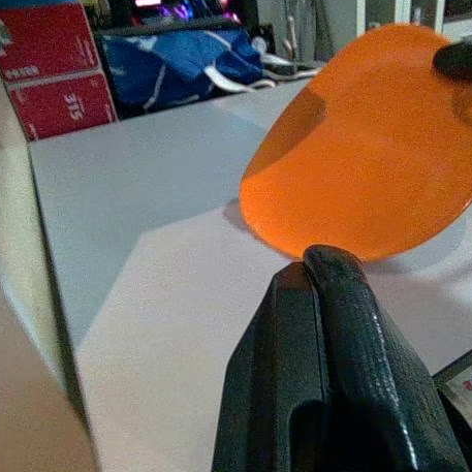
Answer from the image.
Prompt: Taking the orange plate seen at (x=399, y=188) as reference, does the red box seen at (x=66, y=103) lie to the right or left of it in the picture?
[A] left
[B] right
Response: [A]

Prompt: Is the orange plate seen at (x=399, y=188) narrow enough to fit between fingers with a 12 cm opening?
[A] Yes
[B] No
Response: [B]

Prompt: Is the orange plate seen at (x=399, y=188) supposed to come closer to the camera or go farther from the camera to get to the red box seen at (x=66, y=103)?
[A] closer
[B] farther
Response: [B]

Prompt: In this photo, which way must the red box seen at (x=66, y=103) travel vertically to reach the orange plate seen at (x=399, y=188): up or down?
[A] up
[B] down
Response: [B]

